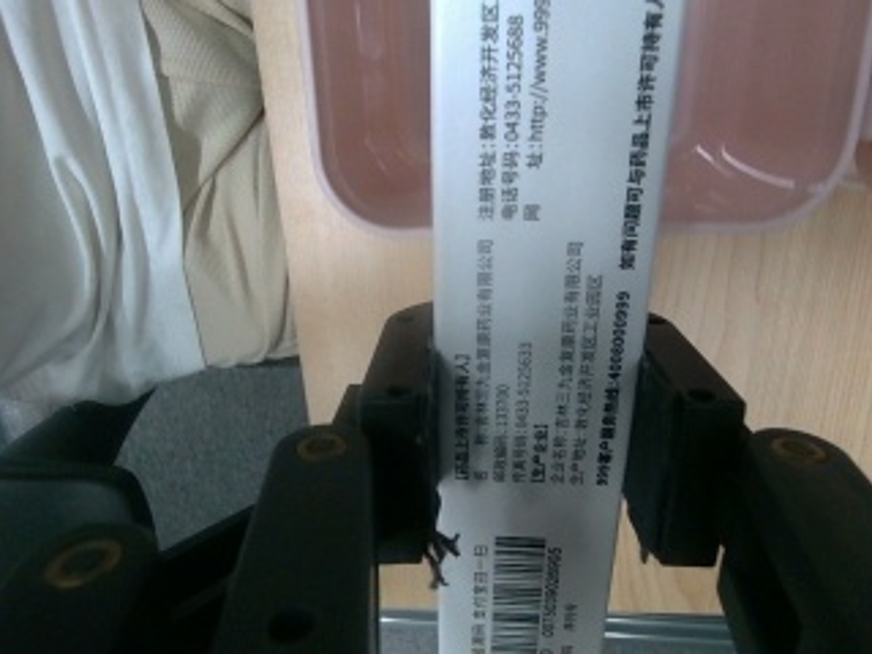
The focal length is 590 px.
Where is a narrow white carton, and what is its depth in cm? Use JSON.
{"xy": [557, 69], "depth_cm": 7.3}
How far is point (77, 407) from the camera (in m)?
0.502
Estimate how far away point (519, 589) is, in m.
0.105
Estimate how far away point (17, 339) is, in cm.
32.4
